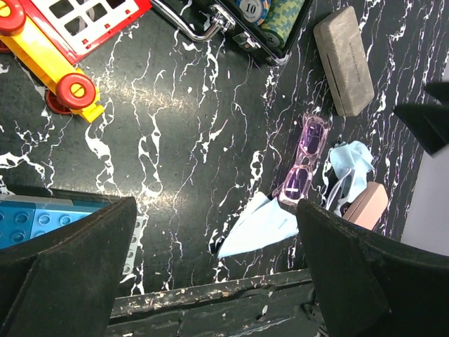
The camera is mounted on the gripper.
How far apart sideways are the gripper tips and the grey-brown case at pixel column 337, row 33, and in what direction? Best guess: 0.17 metres right.
Determine the axial distance between the fingertips and the light blue cloth at pixel column 264, row 224. The light blue cloth at pixel column 264, row 224 is 0.13 metres ahead.
Tell me the sideways distance I'd have to cover to line up with the light blue cloth at pixel column 264, row 224. Close to 0.07 metres right.
In the direction the gripper is pointing, how far off is the grey-brown case at pixel column 337, row 33? Roughly 0.33 metres.
